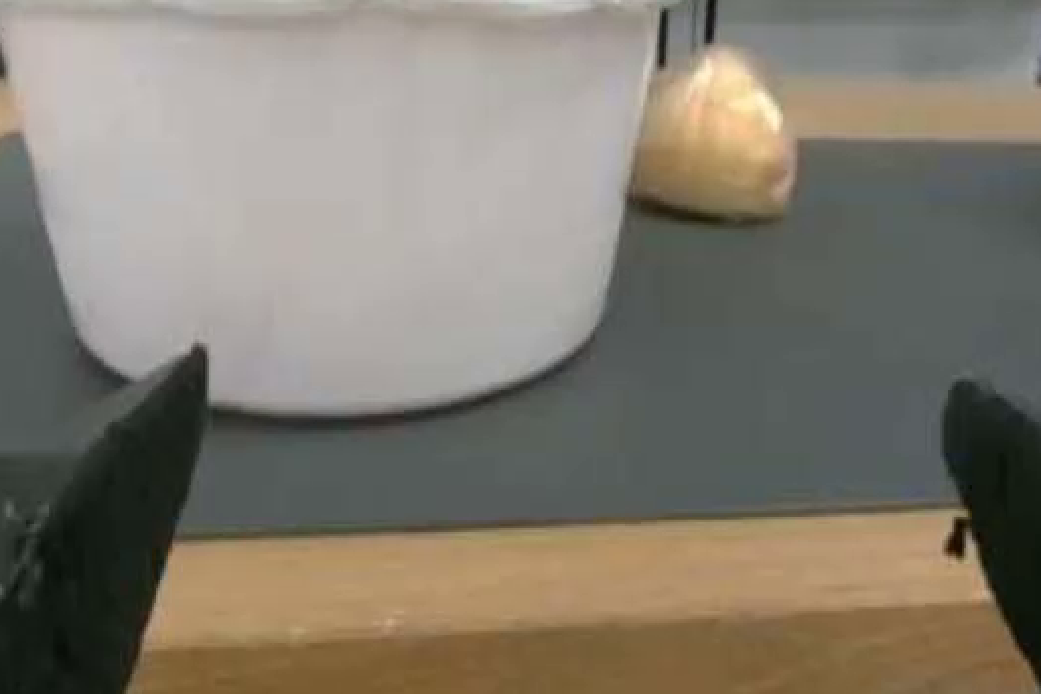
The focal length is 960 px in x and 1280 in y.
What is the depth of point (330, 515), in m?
0.266
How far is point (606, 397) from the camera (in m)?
0.325
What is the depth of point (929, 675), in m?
0.254
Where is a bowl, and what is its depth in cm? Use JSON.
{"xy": [324, 172], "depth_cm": 26.7}
